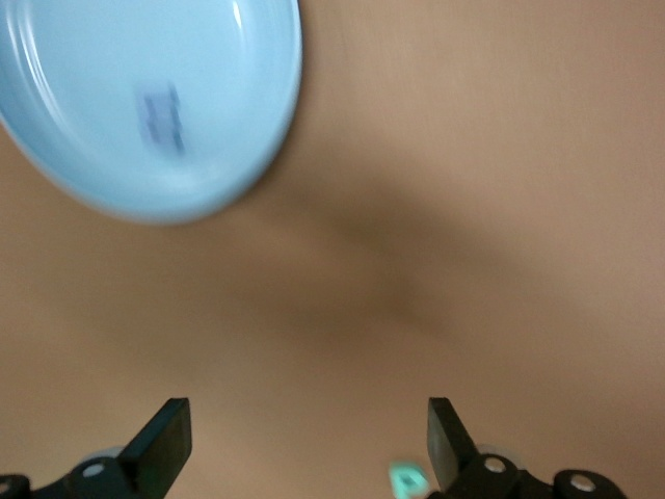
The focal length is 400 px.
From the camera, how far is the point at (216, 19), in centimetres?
It's about 22.4 cm away.

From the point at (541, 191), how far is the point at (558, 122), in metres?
Somewhere around 0.039 m.

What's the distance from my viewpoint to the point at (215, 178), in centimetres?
Maybe 24.7 cm.

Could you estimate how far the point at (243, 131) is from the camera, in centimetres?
Looks like 23.8 cm.

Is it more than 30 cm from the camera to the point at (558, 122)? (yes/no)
no

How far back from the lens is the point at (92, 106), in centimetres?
It's about 24.7 cm away.

